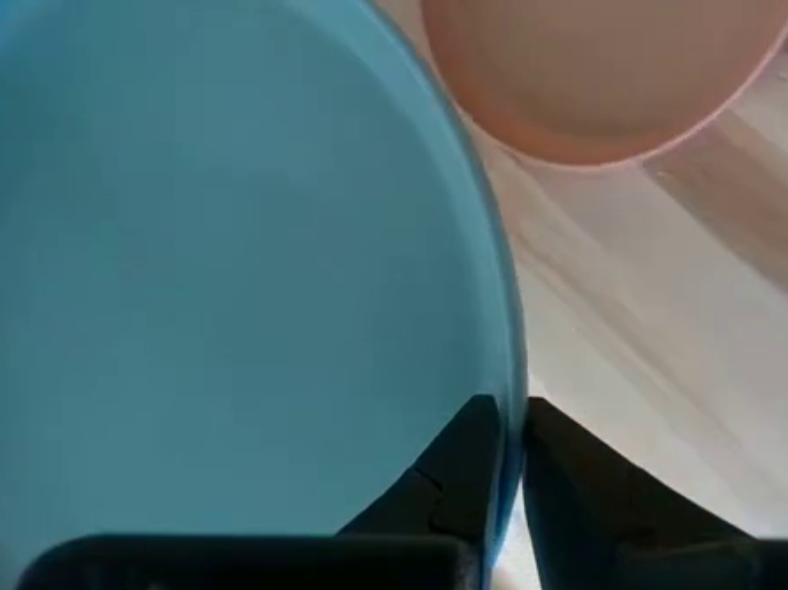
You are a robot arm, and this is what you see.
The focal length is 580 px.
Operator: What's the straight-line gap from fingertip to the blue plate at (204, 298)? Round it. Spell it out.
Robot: Eight centimetres
